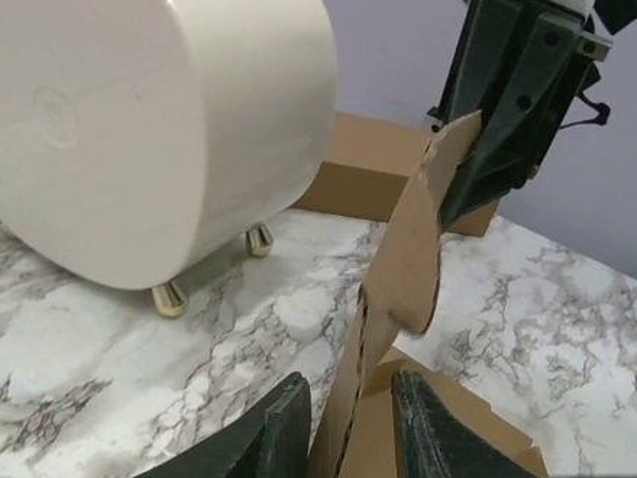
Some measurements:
**How far should you strafe to line up with the white cylinder seen at column 136, row 106? In cm, please. Digits only. Positive means right.**
-12.9

**How much farther forward along the tool axis is the white cylinder seen at column 136, row 106 than the fingertips? In cm, please. Digits only.**
21.7

